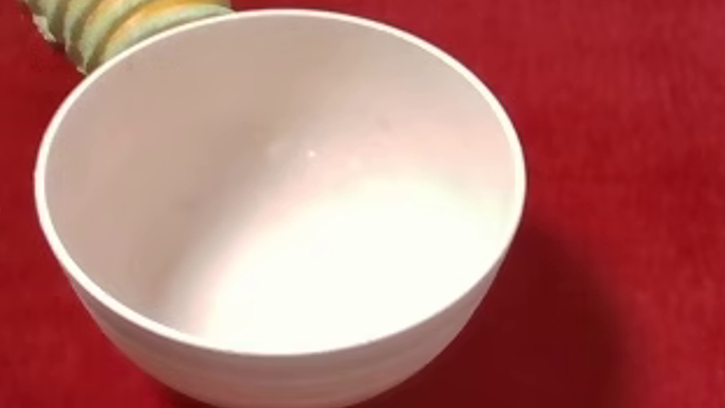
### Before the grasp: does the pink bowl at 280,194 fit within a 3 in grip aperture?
nope

